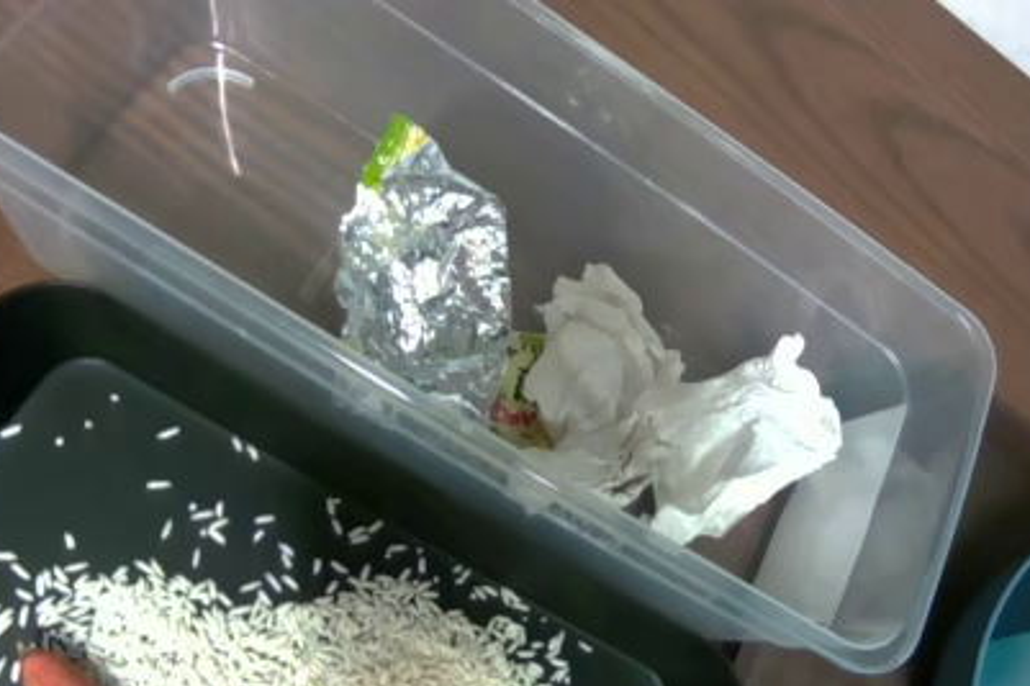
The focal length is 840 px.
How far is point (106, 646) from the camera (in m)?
0.257
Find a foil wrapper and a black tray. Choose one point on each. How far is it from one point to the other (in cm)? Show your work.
Foil wrapper: pixel (425, 222), depth ≈ 28.5 cm
Black tray: pixel (65, 360), depth ≈ 27.0 cm
Offset in the image plane ≈ 12.5 cm
Depth offset = 28.5 - 27.0 = 1.5 cm
Straight-line distance = √(offset in the image plane² + depth offset²) = √(12.5² + 1.5²) = 12.6 cm
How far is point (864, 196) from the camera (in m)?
0.413
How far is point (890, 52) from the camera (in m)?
0.443
